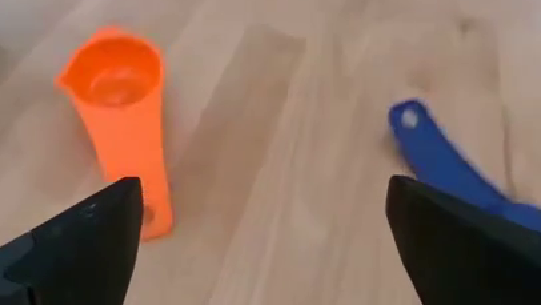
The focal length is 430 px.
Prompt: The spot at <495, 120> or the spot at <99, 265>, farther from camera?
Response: spot at <495, 120>

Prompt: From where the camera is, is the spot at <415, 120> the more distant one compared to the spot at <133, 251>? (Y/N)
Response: Y

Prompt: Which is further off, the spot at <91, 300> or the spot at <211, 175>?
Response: spot at <211, 175>

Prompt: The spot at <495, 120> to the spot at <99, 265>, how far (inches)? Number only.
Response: 11.3

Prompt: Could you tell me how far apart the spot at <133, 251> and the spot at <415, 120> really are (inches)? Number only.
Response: 8.6

